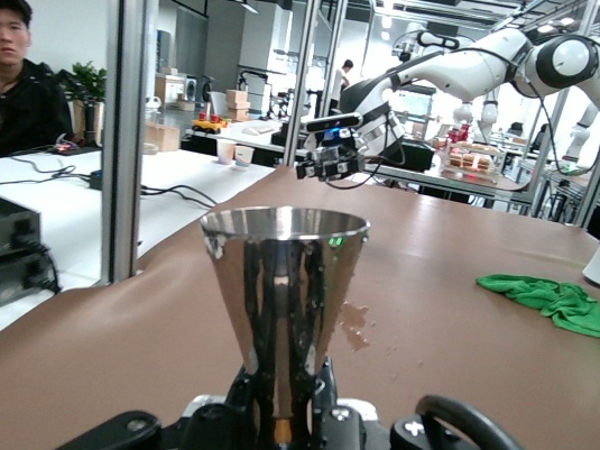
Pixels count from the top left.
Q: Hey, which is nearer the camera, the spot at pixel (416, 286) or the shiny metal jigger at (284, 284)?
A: the shiny metal jigger at (284, 284)
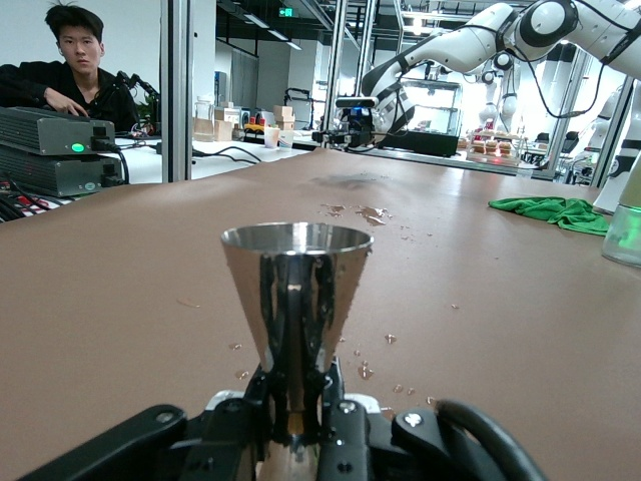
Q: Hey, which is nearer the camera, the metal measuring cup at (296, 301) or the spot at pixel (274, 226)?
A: the metal measuring cup at (296, 301)
